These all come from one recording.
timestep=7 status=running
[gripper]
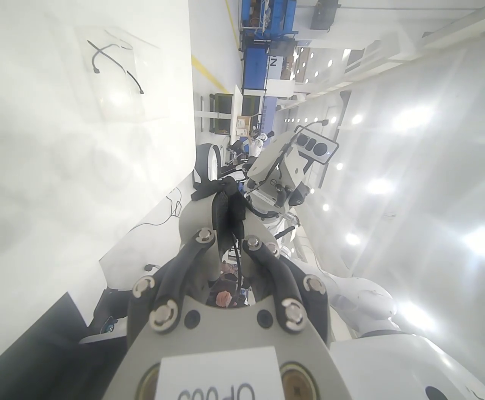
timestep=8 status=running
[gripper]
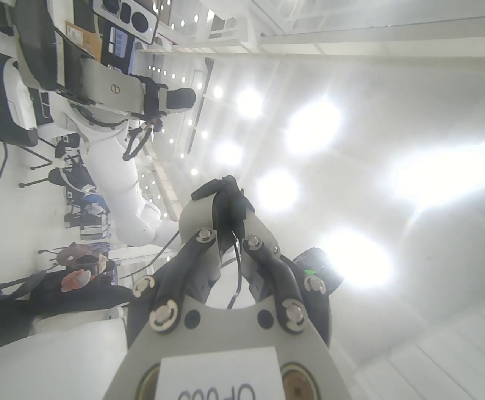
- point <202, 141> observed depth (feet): 19.2
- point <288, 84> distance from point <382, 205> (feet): 11.0
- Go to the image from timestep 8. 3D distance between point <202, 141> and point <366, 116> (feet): 14.8
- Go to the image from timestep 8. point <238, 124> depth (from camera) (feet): 16.2
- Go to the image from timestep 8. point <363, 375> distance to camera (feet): 10.1
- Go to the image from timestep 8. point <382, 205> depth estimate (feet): 8.9
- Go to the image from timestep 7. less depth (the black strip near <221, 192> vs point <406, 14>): black strip near <221, 192>
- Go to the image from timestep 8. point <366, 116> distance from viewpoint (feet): 9.7
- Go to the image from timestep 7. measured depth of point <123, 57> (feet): 0.8
